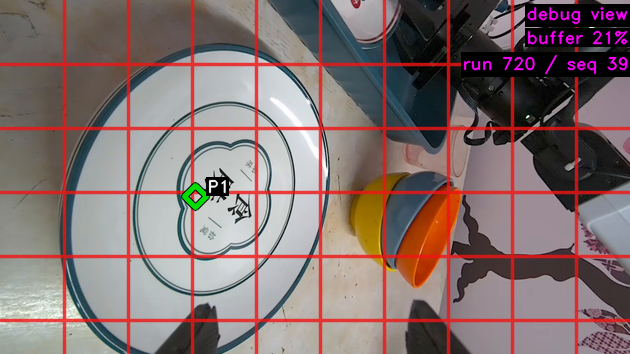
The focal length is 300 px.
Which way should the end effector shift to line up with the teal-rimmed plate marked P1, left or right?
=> My answer: left.
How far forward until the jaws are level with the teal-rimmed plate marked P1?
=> The teal-rimmed plate marked P1: 11.6 centimeters.
